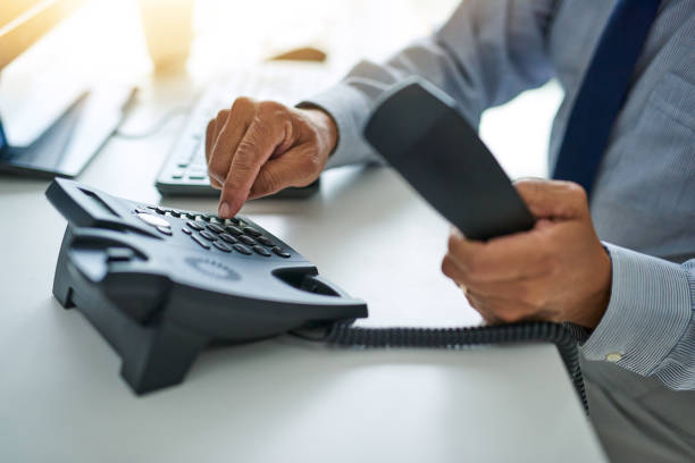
Camera distance of the computer keyboard at [222, 98]?
A) 144 millimeters
B) 621 millimeters
C) 1290 millimeters
D) 299 millimeters
B) 621 millimeters
